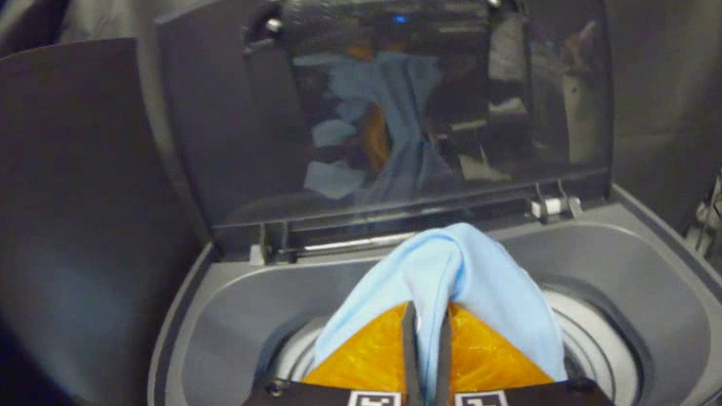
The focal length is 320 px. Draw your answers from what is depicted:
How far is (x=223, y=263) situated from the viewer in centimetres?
26.5

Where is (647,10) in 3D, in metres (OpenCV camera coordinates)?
(0.431, -0.355, 0.257)

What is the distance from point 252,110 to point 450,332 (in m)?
0.238

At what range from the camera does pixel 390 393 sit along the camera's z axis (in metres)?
0.067

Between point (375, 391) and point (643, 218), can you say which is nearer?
point (375, 391)

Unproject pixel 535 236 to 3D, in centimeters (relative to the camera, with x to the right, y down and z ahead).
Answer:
(12.3, 3.0, 20.4)

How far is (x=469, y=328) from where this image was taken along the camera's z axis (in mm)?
105

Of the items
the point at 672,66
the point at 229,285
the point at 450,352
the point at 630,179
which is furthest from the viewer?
the point at 630,179

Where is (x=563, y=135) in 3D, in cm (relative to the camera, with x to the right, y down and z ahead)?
(17.8, -6.8, 23.9)

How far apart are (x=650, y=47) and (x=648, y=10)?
3.09 inches

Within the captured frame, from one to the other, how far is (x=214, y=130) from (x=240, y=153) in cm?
3.4

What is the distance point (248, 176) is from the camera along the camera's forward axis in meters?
0.280

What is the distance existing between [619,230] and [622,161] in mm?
380

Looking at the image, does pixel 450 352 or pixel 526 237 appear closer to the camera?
pixel 450 352

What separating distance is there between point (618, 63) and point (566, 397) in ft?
1.751

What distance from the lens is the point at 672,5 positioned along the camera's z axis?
0.762ft

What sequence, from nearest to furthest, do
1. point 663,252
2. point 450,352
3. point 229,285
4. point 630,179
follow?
point 450,352
point 663,252
point 229,285
point 630,179

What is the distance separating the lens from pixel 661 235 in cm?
15.2

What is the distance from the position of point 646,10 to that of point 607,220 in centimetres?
45.4

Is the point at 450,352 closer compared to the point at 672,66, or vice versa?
the point at 450,352

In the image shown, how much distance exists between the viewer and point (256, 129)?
10.24 inches

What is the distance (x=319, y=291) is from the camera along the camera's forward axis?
248 mm

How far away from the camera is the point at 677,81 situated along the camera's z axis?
31.5 cm
